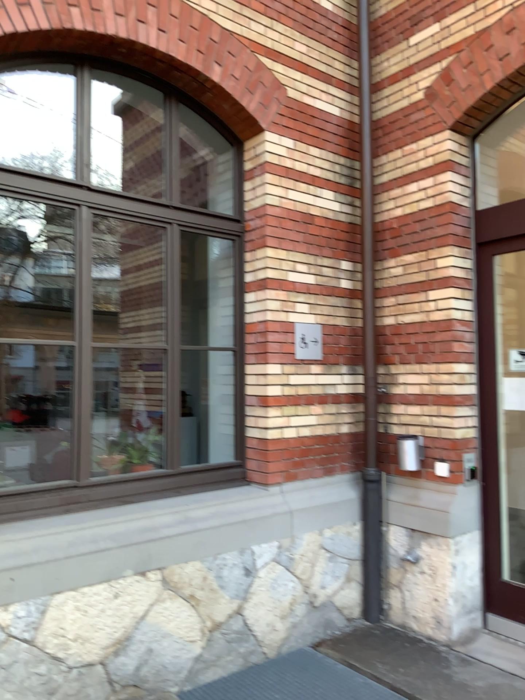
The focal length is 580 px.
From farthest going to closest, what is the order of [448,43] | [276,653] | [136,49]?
[448,43] → [276,653] → [136,49]

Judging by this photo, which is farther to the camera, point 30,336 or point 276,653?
point 276,653

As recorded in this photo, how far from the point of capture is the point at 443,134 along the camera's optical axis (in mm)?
3877

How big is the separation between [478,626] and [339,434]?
59.1 inches

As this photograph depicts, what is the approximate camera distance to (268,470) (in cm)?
378

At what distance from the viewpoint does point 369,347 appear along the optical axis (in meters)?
4.26

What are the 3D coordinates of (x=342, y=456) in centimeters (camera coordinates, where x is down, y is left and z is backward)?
(83, -58, -418)

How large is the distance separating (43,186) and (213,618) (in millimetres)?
2622

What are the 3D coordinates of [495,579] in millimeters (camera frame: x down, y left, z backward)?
(1563, -1538, -3807)

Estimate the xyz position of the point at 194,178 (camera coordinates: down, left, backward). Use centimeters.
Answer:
(-121, 49, -423)

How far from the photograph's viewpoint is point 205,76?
3574 millimetres

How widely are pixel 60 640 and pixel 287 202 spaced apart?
2.90 meters

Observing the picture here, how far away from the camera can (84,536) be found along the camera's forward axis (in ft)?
9.43

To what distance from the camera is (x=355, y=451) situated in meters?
4.24

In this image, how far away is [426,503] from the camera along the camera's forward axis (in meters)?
3.78

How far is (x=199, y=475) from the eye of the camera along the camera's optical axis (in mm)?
3713

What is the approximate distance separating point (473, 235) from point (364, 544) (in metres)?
2.29

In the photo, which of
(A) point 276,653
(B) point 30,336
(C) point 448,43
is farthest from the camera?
(C) point 448,43

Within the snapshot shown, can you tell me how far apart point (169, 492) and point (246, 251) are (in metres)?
1.59

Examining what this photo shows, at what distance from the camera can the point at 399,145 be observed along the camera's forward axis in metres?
4.12

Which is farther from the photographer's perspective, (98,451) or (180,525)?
(98,451)

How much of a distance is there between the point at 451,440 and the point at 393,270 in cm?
124
